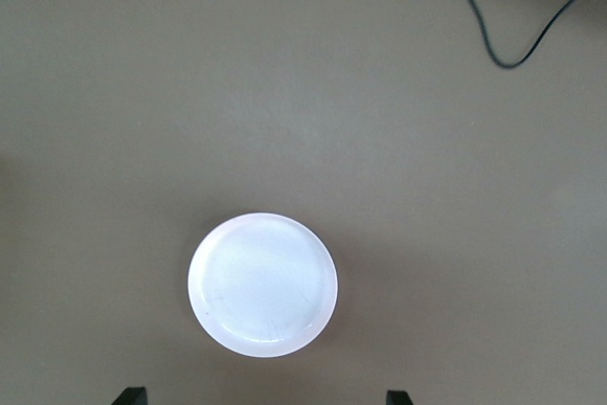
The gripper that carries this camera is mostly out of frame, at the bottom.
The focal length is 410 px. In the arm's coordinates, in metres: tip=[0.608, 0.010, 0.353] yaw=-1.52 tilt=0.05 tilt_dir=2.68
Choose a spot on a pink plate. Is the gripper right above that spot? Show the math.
Pink plate: at (263, 284)
Where the gripper would land: (293, 256)
Gap right in the image ≈ -0.039 m
Gap up in the image ≈ -0.035 m
Image right, in the arm's axes = (cos(yaw), sin(yaw)) = (cos(-1.52), sin(-1.52)) = (0.051, -0.999)
Image up, in the arm's axes = (-sin(yaw), cos(yaw)) = (0.999, 0.051)
Move = gap right × image right + gap up × image up = -0.039 × (0.051, -0.999) + (-0.035) × (0.999, 0.051) = (-0.037, 0.037) m
Target = tip + move = (0.608, 0.010) + (-0.037, 0.037) = (0.571, 0.047) m
Length of the move = √((-0.037)² + 0.037²) = 0.052 m
Lined up (within 0.02 m)? 0.052 ≥ 0.02, so no
